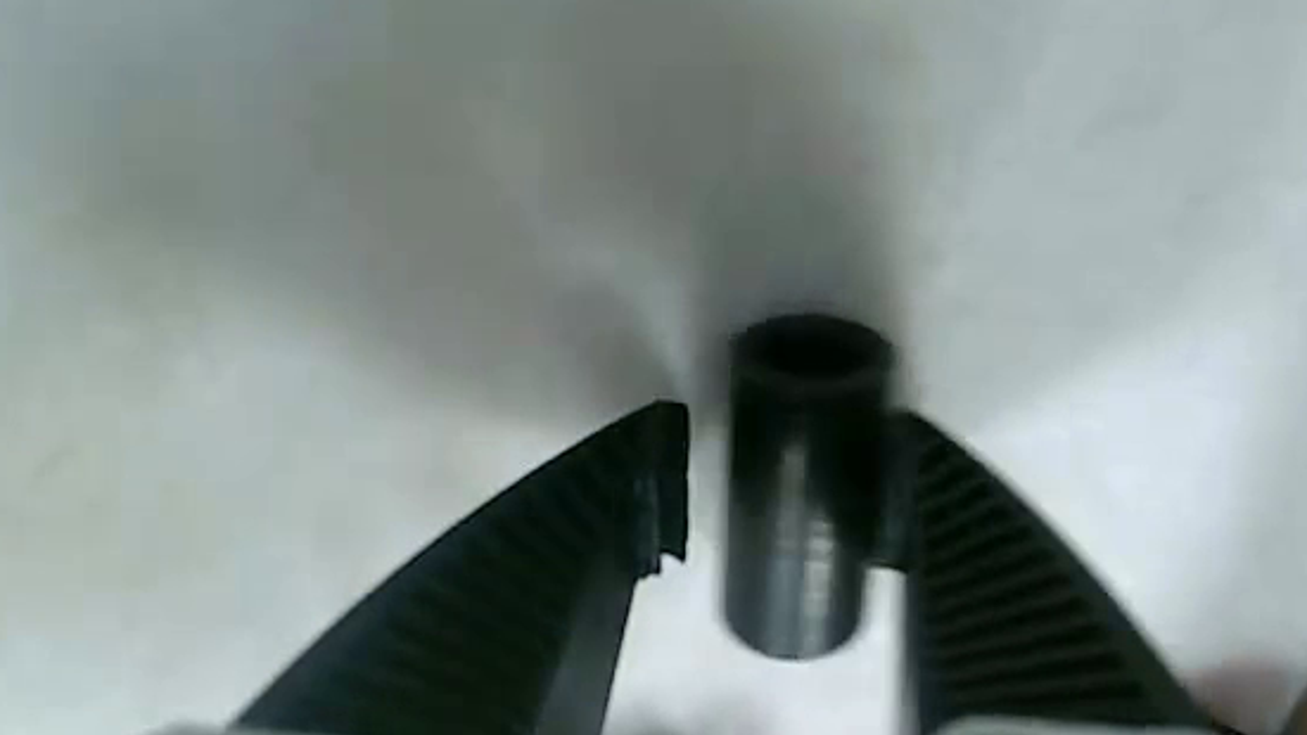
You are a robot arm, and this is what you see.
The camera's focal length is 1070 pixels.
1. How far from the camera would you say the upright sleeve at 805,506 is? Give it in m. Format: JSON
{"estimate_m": 0.114}
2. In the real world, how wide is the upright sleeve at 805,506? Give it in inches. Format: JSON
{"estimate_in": 0.7}
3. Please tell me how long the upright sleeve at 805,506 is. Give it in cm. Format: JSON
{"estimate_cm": 3.9}
